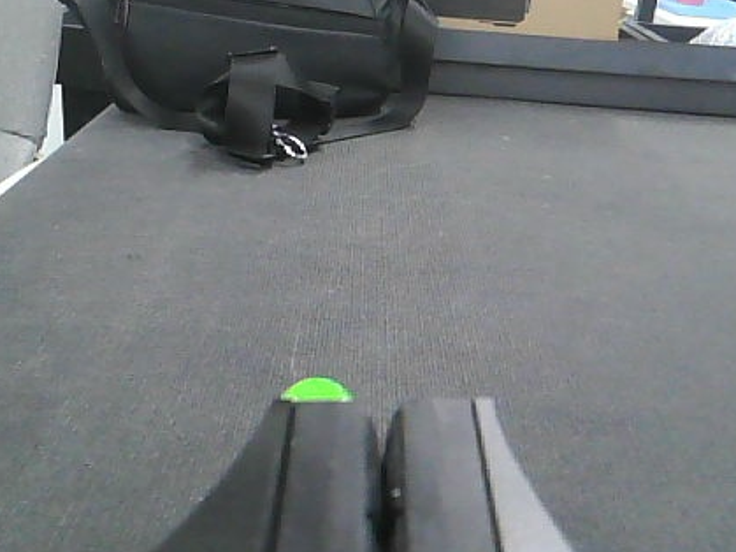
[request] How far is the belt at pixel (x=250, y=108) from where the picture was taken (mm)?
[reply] 698mm
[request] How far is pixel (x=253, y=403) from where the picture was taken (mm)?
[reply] 406mm
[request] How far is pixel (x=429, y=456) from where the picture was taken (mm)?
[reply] 97mm
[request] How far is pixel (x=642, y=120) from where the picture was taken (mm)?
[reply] 944mm
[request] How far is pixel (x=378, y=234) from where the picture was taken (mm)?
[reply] 599mm
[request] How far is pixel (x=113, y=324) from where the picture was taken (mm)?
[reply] 466mm
